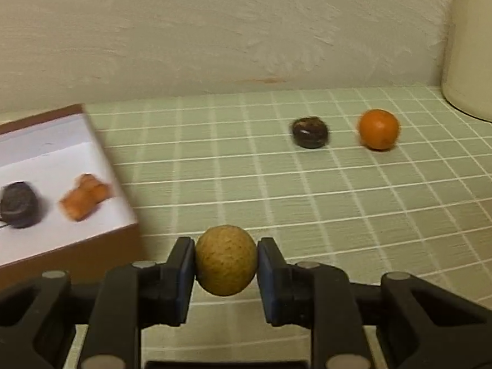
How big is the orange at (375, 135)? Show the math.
Real size ≈ 4.1 cm
Endpoints: (371, 149), (384, 110)
Size in the image = √((384 - 371)² + (149 - 110)²) = 41 px
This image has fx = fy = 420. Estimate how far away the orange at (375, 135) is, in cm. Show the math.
Distance from the camera = focal length × real size / size in the image = 420 × 4.1 / 41 = 42.0 cm
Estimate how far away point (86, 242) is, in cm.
24.1
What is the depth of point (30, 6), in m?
0.464
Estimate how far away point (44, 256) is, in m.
0.229
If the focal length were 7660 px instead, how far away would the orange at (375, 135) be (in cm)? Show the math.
Distance from the camera = focal length × real size / size in the image = 7660 × 4.1 / 41 = 766.0 cm
